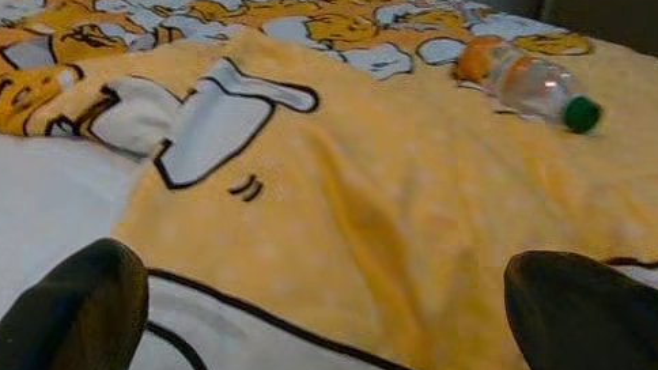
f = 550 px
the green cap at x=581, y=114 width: 2.8 centimetres
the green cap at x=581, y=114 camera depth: 45.9 centimetres
